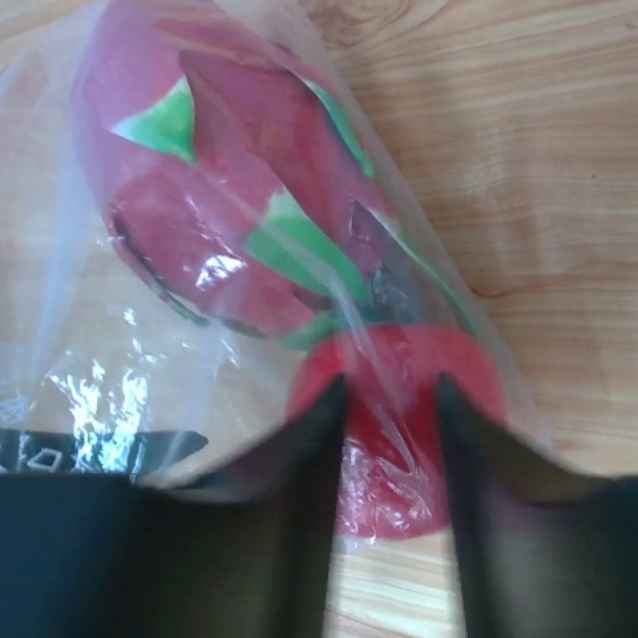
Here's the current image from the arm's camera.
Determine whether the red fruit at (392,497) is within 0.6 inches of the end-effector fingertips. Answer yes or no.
no

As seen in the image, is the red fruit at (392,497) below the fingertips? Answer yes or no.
yes

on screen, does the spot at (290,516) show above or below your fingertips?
below

